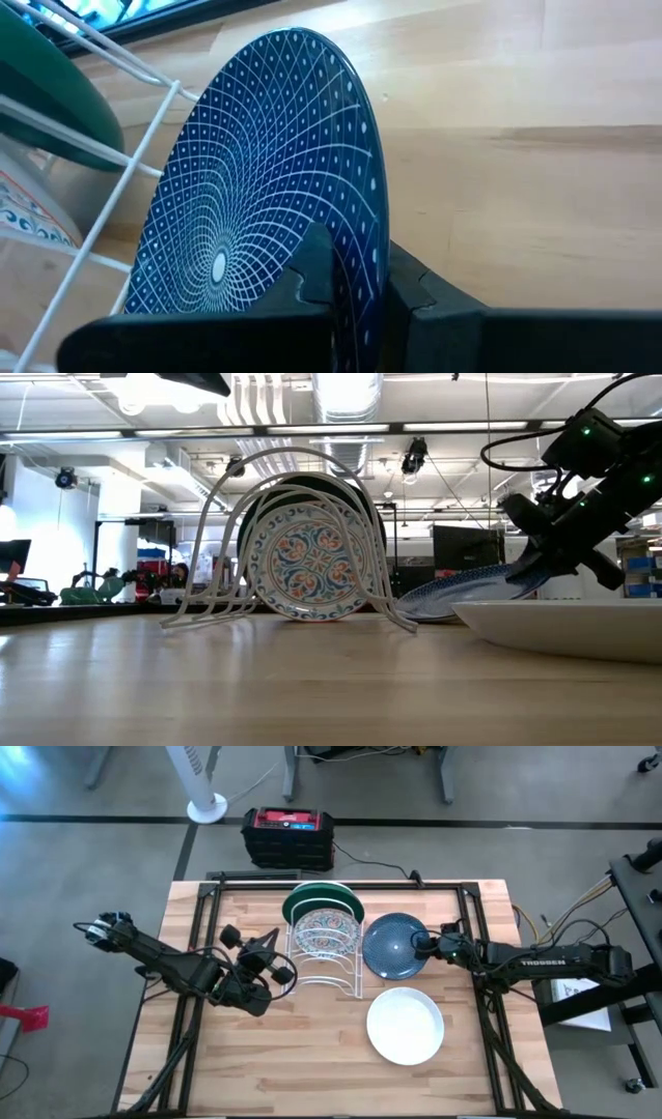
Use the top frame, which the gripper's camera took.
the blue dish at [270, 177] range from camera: 15 cm
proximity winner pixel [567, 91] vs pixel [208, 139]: pixel [567, 91]
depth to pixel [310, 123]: 12 cm
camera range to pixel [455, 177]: 15 cm
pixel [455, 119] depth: 16 cm
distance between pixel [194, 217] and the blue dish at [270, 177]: 6 cm
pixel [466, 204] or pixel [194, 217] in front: pixel [466, 204]
